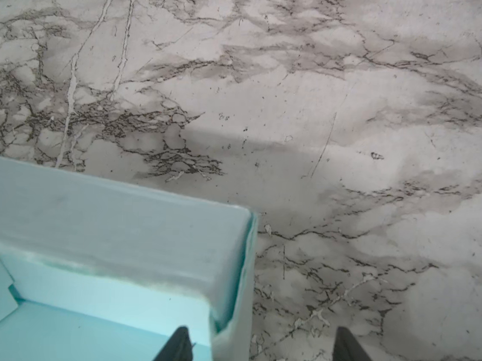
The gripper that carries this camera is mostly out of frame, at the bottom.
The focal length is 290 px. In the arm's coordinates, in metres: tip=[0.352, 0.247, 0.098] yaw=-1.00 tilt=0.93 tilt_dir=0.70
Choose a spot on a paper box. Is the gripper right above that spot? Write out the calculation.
Paper box: pixel (74, 264)
Where the gripper would land: (284, 337)
Error right in the image ~ -0.047 m
Error up in the image ~ 0.019 m
Image right, in the arm's axes = (cos(yaw), sin(yaw)) = (cos(-1.00), sin(-1.00)) = (0.540, -0.841)
Image up, in the arm's axes = (-sin(yaw), cos(yaw)) = (0.841, 0.540)
Move = error right * image right + error up * image up = -0.047 * (0.540, -0.841) + 0.019 * (0.841, 0.540) = (-0.009, 0.050) m
Target = tip + move = (0.352, 0.247) + (-0.009, 0.050) = (0.343, 0.297) m
Distance to move = sqrt((-0.009)**2 + 0.050**2) = 0.051 m
Lined up (within 0.02 m)? 0.051 >= 0.02, so no
